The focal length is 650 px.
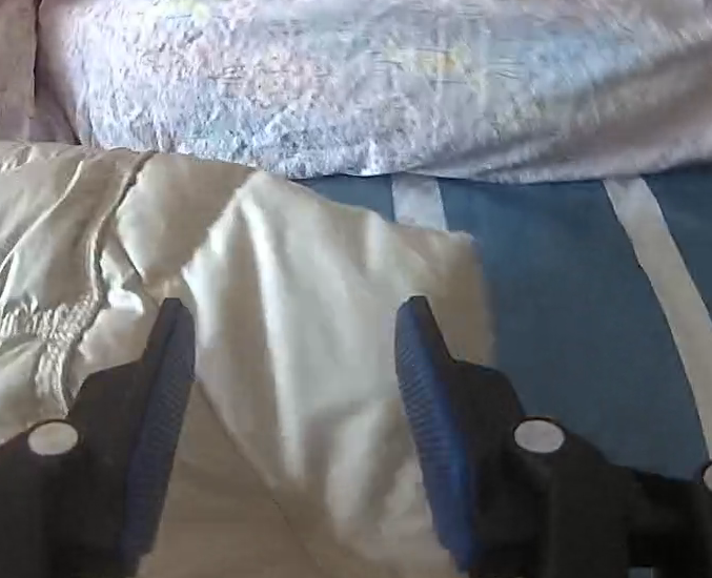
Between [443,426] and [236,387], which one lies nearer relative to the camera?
[443,426]

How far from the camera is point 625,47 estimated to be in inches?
12.03

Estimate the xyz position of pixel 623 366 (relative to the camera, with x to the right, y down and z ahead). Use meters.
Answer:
(0.128, 0.041, 0.293)

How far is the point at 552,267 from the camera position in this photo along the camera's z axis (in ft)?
1.115

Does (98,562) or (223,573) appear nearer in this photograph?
(98,562)

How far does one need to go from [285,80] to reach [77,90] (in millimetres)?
152

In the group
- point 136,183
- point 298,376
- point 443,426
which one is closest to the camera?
point 443,426

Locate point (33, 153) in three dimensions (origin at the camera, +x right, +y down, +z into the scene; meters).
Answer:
(-0.130, -0.051, 0.233)

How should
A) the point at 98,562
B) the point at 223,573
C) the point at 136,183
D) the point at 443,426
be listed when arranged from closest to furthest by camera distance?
the point at 98,562
the point at 443,426
the point at 223,573
the point at 136,183

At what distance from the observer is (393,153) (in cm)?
36.5

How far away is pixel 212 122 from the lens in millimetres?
371

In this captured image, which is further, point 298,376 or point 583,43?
point 583,43

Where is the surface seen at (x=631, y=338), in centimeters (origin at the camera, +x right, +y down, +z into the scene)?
(13.7, 3.0, 30.3)

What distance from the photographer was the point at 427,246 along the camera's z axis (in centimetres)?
18.4

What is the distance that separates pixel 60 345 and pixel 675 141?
34.8 cm

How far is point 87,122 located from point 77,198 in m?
0.219

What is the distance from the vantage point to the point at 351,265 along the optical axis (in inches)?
7.21

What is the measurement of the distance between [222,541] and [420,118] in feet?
0.836

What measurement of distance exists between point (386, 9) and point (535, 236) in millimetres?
150

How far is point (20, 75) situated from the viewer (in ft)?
1.242

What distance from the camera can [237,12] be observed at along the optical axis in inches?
12.82

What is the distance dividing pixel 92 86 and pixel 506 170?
0.878 feet

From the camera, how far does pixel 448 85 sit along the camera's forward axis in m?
0.331
